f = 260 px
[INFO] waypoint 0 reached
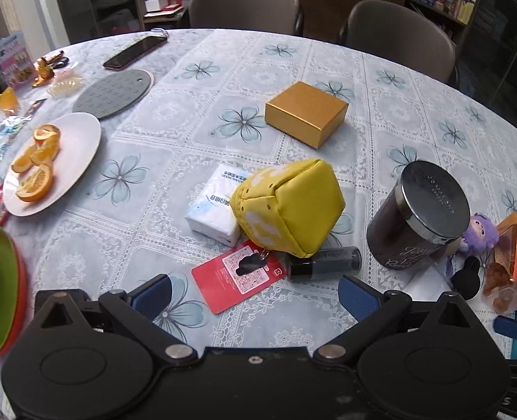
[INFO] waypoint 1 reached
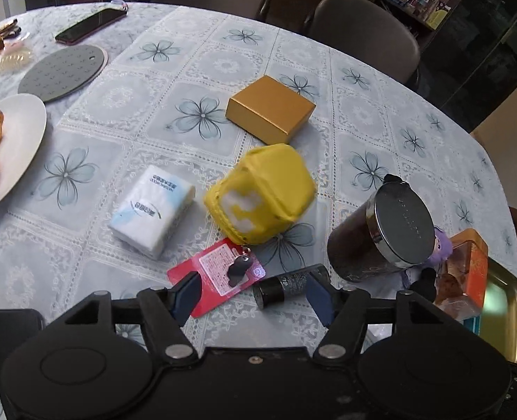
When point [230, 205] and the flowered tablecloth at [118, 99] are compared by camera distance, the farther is the flowered tablecloth at [118, 99].
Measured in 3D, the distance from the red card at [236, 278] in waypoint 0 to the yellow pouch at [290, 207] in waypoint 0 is 9.8 centimeters.
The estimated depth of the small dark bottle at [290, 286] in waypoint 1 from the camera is 22.7 centimeters.
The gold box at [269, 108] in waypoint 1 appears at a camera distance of 30.3 centimeters.
